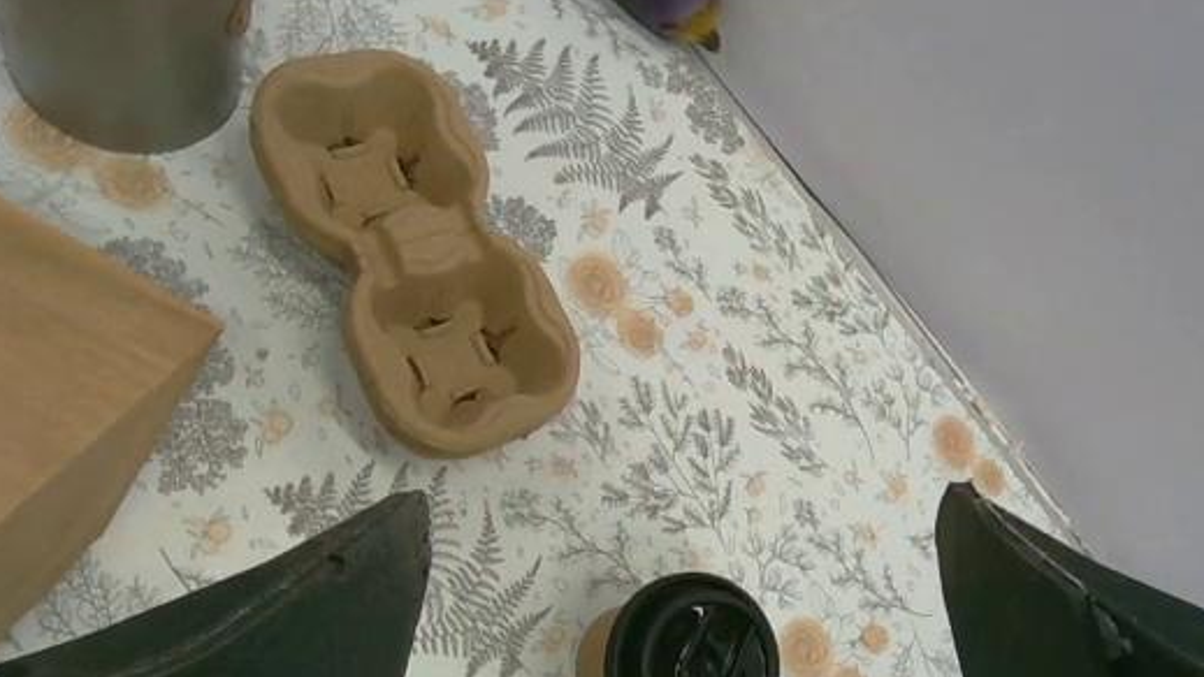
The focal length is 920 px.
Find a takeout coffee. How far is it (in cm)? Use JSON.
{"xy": [680, 671], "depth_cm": 41.5}
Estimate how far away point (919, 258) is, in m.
0.661
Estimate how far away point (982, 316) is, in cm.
65.6
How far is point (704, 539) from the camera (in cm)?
55.5
